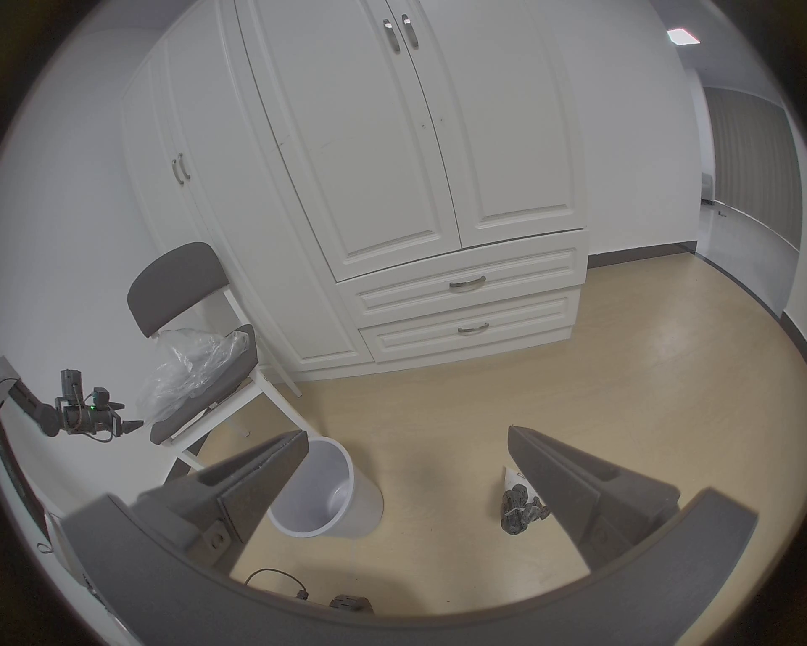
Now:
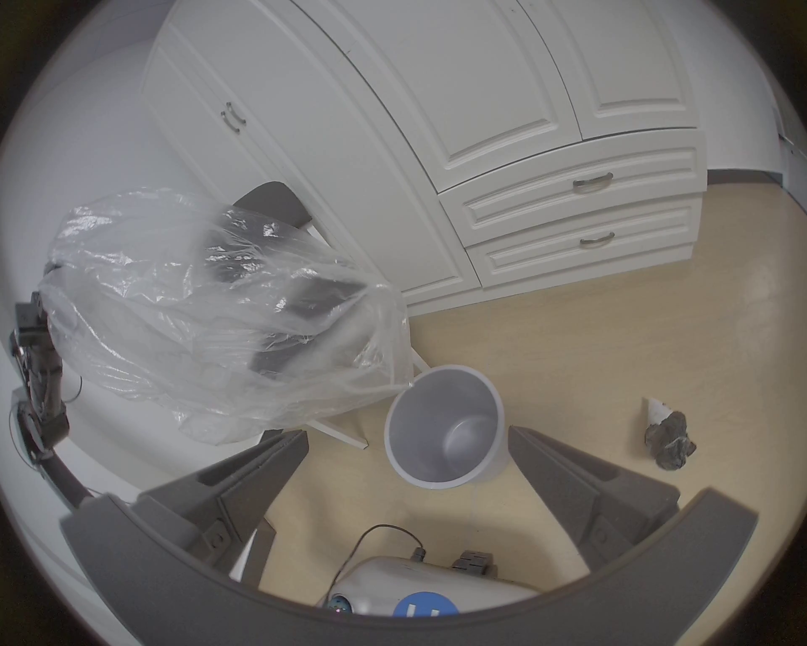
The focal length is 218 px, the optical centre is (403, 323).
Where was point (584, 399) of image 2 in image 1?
[450, 467]
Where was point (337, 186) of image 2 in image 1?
[255, 259]
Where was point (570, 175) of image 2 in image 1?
[448, 278]
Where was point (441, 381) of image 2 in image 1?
[317, 449]
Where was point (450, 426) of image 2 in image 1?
[332, 489]
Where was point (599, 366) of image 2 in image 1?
[466, 438]
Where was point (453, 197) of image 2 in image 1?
[348, 288]
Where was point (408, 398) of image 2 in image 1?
hidden
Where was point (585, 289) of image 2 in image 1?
[465, 368]
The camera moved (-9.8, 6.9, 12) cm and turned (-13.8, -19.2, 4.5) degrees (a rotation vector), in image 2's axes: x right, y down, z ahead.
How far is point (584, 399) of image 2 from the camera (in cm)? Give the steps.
Same point in image 1: (450, 467)
Lens distortion: too large to triangulate
Estimated depth ≈ 41.5 cm
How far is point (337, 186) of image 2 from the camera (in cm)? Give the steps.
Same point in image 1: (255, 259)
Lens distortion: too large to triangulate
Estimated depth ≈ 58.5 cm
